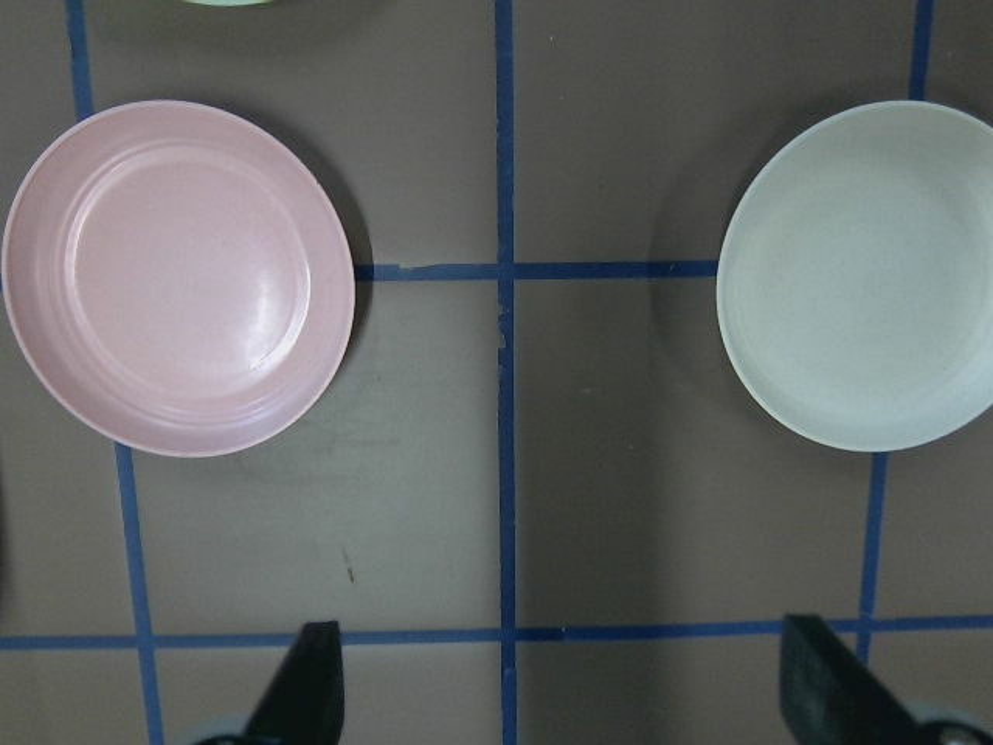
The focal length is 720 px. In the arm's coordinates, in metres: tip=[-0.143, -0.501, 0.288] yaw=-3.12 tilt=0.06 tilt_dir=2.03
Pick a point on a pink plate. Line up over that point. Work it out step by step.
Pink plate: pixel (180, 280)
Going straight down, the gripper lands at: (512, 389)
Offset right in the image ≈ -0.199 m
Offset up in the image ≈ 0.072 m
Image right, in the arm's axes = (cos(yaw), sin(yaw)) = (cos(-3.12), sin(-3.12)) = (-1.000, -0.022)
Image up, in the arm's axes = (-sin(yaw), cos(yaw)) = (0.022, -1.000)
Move = offset right * image right + offset up * image up = -0.199 * (-1.000, -0.022) + 0.072 * (0.022, -1.000) = (0.201, -0.068) m
Goal = tip + move = (-0.143, -0.501) + (0.201, -0.068) = (0.058, -0.569) m
Length of the move = sqrt(0.201^2 + (-0.068)^2) = 0.212 m
Lined up to begin with (within 0.02 m)? 0.212 >= 0.02, so no
